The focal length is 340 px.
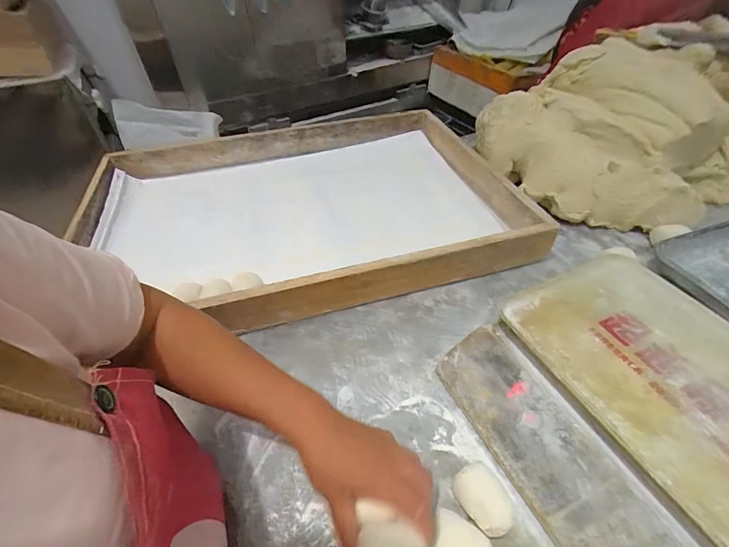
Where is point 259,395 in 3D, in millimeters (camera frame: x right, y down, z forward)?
(-97, 112, 318)

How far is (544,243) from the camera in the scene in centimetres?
58.0

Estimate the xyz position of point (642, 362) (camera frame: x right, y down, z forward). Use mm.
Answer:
(308, 99, 382)

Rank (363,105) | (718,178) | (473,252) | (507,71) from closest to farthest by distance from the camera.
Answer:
(473,252)
(718,178)
(507,71)
(363,105)

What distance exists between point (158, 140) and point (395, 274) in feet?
3.922

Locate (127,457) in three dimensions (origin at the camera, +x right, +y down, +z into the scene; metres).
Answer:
(-0.147, 0.114, 0.214)

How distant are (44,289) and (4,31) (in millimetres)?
1268

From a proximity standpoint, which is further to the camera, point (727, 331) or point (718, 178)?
point (718, 178)

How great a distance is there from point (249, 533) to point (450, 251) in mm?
434

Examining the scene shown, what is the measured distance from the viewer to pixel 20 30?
96.0 cm

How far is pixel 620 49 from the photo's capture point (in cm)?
74.6

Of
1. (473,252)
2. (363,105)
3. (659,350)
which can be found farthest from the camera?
(363,105)

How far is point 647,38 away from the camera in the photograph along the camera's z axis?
0.784m

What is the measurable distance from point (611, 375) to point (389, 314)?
0.294 meters

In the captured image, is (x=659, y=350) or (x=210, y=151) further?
(x=210, y=151)

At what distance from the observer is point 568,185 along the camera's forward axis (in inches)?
27.20

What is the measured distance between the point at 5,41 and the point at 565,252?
5.070ft

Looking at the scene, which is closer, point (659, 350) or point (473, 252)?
point (659, 350)

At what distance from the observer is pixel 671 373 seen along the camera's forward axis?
1.216 feet

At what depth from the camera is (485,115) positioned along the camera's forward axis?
2.675 ft

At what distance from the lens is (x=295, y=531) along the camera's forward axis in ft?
1.166

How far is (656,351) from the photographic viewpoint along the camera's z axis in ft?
1.285

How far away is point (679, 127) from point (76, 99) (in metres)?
1.634
